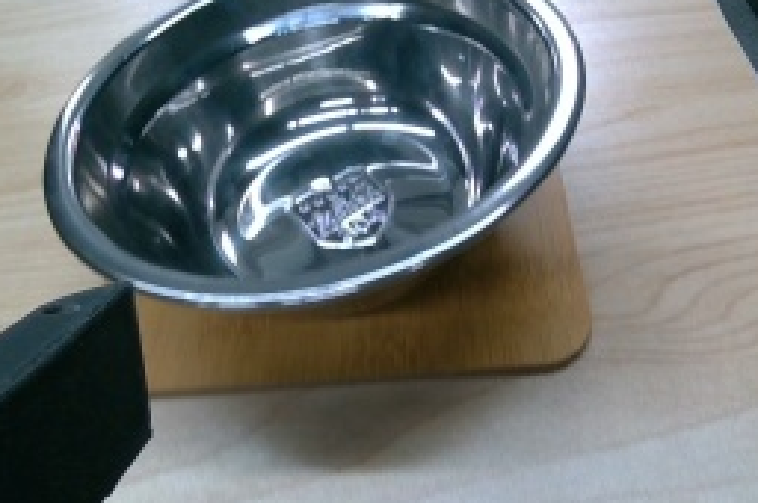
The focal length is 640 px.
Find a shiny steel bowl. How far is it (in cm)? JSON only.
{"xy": [312, 131], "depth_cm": 20.6}
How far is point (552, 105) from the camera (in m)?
0.145
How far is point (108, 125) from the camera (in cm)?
17.6
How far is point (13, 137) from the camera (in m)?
0.254
